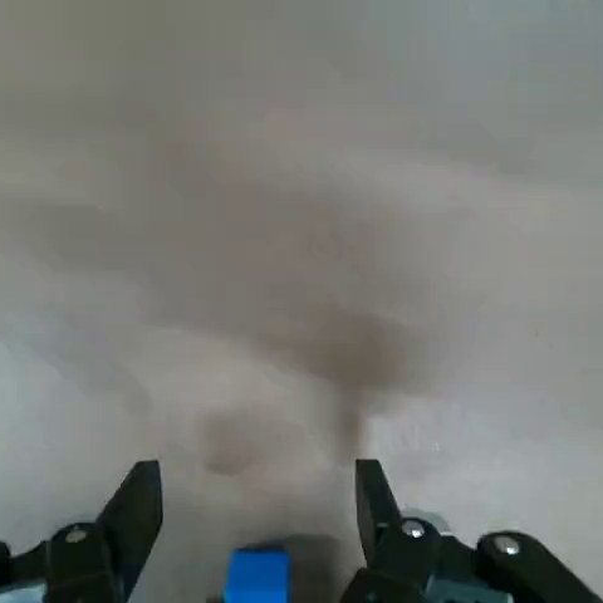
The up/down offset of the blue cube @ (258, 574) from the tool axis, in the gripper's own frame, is 32 millimetres down.
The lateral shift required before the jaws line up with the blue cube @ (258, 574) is 1 millimetre left.
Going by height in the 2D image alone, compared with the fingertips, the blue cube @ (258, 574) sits lower.
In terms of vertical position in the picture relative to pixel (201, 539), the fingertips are further up.
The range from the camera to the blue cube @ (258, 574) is 155 millimetres.
